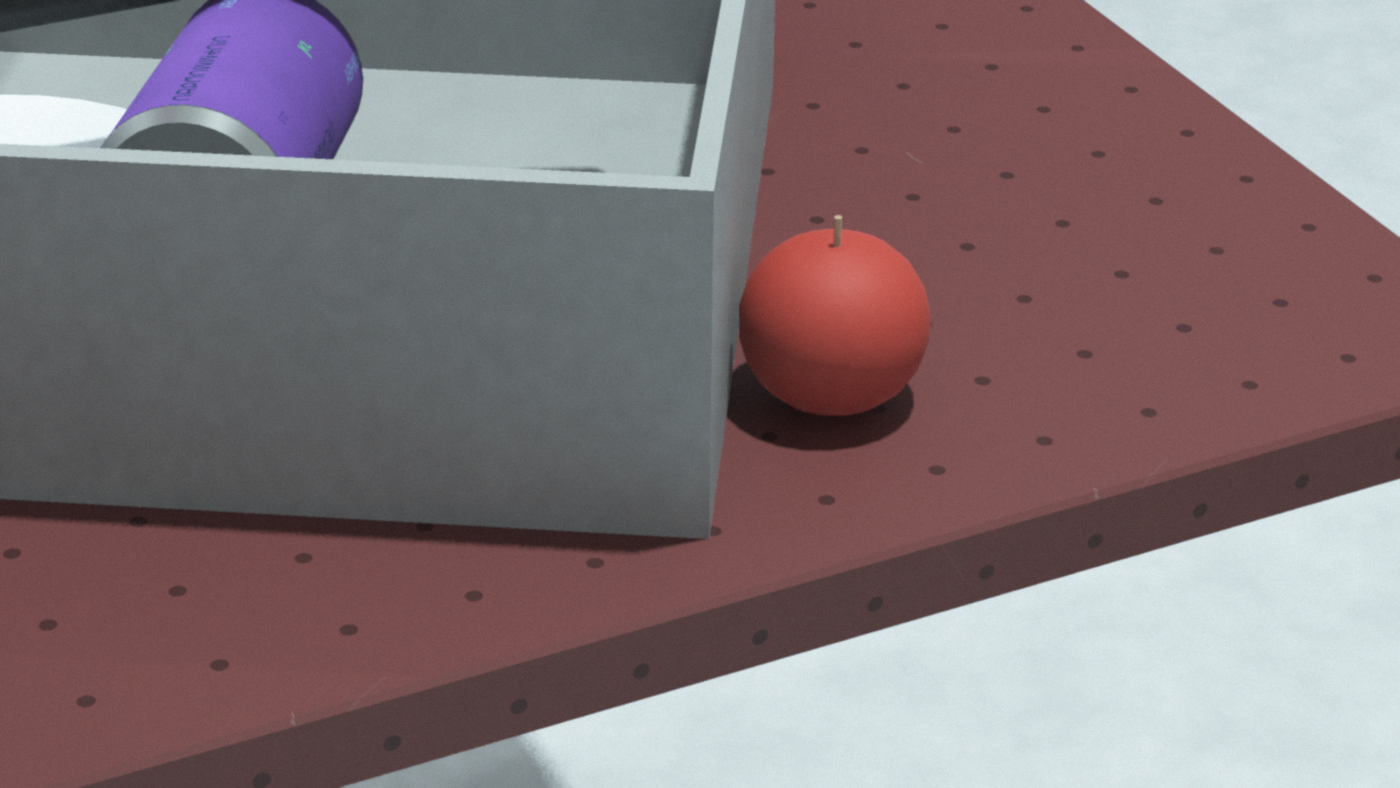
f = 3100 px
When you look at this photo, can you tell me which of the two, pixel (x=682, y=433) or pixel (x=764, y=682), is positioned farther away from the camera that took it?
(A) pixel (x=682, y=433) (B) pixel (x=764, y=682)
(B)
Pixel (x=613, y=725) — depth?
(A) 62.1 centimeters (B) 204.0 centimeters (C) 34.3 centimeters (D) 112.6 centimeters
(B)
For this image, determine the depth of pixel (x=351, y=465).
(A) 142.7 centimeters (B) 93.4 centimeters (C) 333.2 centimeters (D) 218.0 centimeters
(B)
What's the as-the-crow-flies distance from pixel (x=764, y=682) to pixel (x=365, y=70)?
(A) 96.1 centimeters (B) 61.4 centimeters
(A)
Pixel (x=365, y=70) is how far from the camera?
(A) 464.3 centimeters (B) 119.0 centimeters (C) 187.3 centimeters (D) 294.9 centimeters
(B)
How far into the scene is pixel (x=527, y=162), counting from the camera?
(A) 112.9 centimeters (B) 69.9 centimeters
(A)
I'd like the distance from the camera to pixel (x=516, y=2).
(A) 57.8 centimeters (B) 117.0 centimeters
(B)
